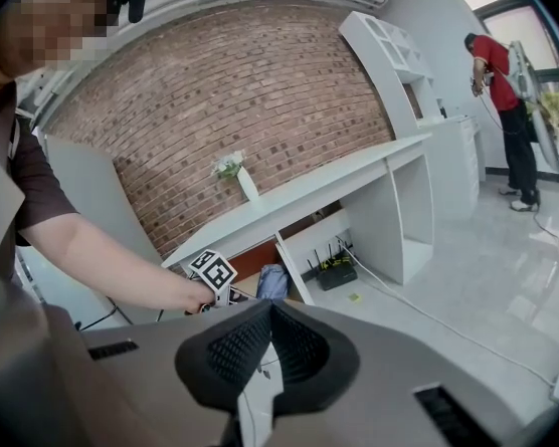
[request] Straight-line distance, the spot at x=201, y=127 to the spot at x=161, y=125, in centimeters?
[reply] It comes to 28.3 cm.
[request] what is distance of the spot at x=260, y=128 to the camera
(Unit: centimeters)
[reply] 89.6 cm.
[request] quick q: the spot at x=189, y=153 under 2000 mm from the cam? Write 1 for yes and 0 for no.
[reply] 1
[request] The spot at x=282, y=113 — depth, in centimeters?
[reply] Somewhere near 90.6 cm.
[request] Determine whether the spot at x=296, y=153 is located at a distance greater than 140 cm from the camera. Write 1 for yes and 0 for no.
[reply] 0
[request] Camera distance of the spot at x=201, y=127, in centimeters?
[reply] Roughly 80.0 cm from the viewpoint.
